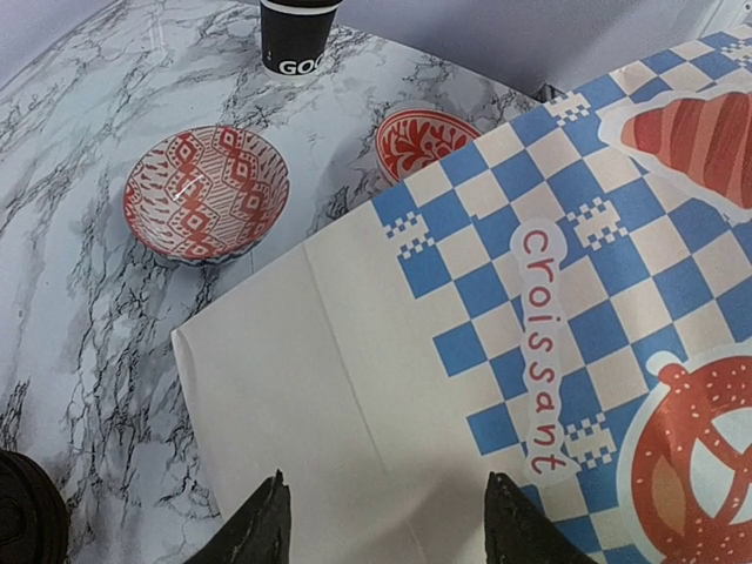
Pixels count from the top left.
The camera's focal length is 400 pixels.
Operator: What's the left-right and up-down distance between where the gripper is pointing and the cup located at (296, 26) in centimeters? Count right and down as positive.
Robot: -8.6, -18.5
Operator: What's the left-right and up-down distance between where the gripper is pointing and the red patterned bowl located at (207, 193) in centimeters? Positive means right and down.
Robot: -14.3, -3.6
Operator: find the forward offset of the red patterned bowl located at (207, 193) from the fingertips along the approach axis
I need it in centimeters.
Robot: 23.4
